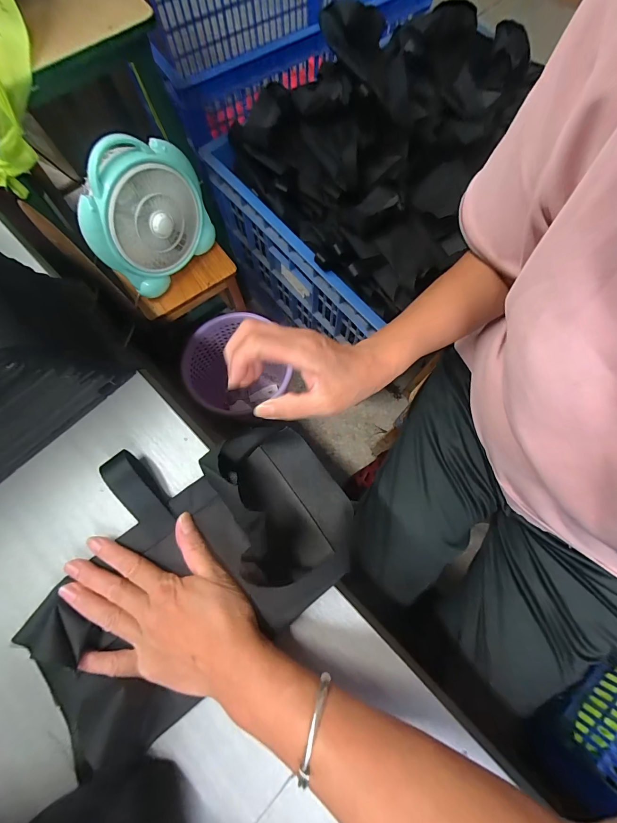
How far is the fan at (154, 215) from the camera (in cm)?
64.8
